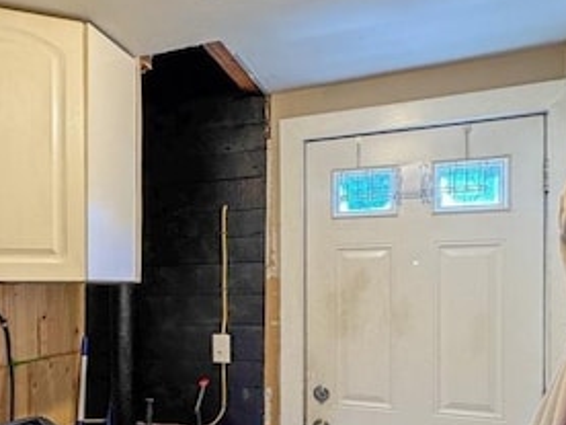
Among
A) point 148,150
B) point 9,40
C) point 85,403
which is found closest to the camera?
point 9,40

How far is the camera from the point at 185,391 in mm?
2287

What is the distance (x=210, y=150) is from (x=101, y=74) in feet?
2.59

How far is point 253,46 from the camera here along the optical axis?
1924mm

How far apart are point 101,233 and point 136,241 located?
0.82 ft

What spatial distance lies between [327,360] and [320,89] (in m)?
1.05

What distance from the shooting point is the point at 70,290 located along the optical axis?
208 centimetres

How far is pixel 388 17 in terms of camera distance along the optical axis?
1.82 m

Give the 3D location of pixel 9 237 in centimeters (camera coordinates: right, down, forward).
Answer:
(-72, 6, 138)

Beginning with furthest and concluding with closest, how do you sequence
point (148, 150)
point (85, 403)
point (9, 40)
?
point (148, 150)
point (85, 403)
point (9, 40)

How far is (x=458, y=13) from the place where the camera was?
6.05 feet

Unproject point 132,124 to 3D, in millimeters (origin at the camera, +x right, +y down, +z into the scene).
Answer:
(-502, -283, 1838)

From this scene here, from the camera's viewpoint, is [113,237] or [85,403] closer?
[113,237]

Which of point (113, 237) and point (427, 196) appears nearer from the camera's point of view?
point (113, 237)

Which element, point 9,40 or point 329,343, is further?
point 329,343

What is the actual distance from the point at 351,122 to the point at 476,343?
925mm

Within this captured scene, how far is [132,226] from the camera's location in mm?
1826

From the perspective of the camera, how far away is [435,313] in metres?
2.17

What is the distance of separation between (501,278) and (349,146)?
2.35 ft

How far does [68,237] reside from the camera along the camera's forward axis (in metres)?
1.50

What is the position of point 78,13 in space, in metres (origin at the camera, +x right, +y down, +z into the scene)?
(-0.57, -0.54, 1.57)

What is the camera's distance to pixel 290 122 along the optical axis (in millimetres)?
2363

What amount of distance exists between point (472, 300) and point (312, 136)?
0.84 meters
